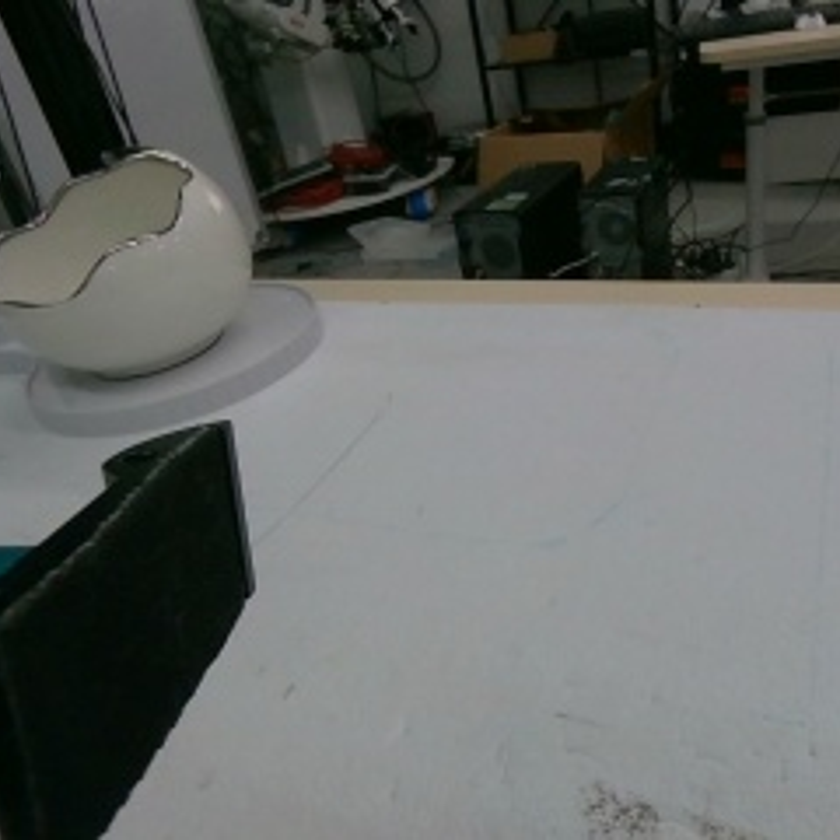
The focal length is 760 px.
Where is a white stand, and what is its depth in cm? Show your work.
Position in the image: (85, 404)
Edge pixels: (43, 419), (316, 319)
Apparent size = sqrt((316 - 43)^2 + (419 - 319)^2) = 291 px
True size ≈ 15.1 cm
Distance = focal length * true size / apparent size = 760 * 15.1 / 291 = 39.4 cm
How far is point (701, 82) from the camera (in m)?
2.604
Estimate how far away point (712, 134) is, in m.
2.683
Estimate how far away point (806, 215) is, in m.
2.209
